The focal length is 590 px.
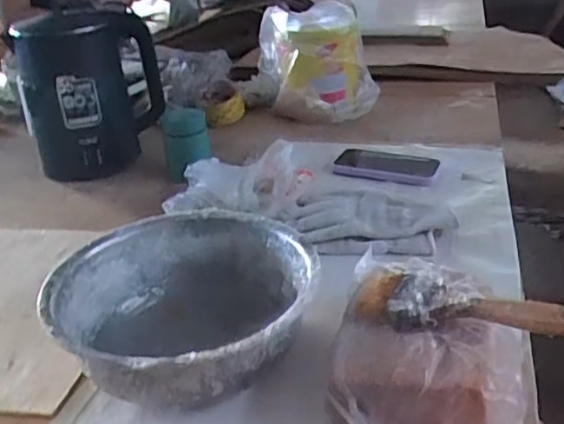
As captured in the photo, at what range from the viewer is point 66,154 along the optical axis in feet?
2.908

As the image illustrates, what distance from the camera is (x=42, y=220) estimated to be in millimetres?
813

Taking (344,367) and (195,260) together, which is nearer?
(344,367)

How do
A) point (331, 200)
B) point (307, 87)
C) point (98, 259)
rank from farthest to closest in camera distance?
point (307, 87) > point (331, 200) > point (98, 259)

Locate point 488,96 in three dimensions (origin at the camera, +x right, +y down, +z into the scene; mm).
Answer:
(404, -225, 1130)

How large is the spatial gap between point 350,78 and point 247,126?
20.9cm

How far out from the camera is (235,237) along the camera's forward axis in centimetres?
58.5

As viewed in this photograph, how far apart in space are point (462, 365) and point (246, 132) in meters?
0.759

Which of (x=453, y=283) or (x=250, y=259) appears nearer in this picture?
(x=453, y=283)

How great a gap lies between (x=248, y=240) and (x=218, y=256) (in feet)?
0.121

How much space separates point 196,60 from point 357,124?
395mm

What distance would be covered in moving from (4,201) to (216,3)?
39.74 inches

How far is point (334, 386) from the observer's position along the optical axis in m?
0.412

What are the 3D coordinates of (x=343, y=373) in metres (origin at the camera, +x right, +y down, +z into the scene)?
(0.043, 0.111, 0.410)

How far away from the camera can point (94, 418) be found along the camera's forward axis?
462 millimetres

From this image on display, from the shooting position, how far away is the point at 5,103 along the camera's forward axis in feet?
3.936

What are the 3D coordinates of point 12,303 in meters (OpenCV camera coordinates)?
(-0.265, 0.090, 0.600)

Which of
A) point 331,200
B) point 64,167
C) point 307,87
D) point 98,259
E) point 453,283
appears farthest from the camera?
point 307,87

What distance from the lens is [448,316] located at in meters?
0.423

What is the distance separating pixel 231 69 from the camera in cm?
132.6

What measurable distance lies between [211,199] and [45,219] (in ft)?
0.803

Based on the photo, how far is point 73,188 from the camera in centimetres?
88.1

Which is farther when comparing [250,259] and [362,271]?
[250,259]
